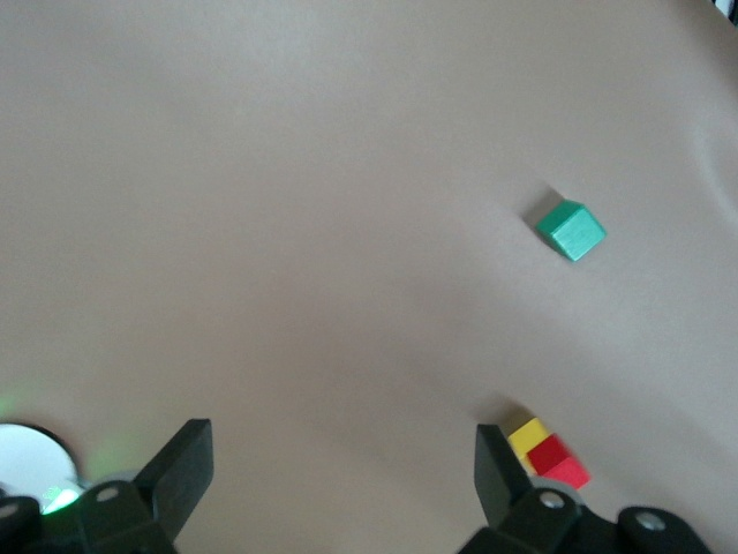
**Along the gripper's pointing direction, how far is the fingertip plane from the green cube? Measure in cm. Round it. Return JSON.**
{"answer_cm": 35}

**In the wrist cam, what up/down offset separates the end effector's pointing axis from the green cube? Measure in cm. Round it. Return JSON. Use signs: + is up.**
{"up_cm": 9}

**How far to the left or right of where the gripper is pointing is the green cube? Measure in cm. Round it. Return JSON. Use signs: + is right.**
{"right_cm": 24}

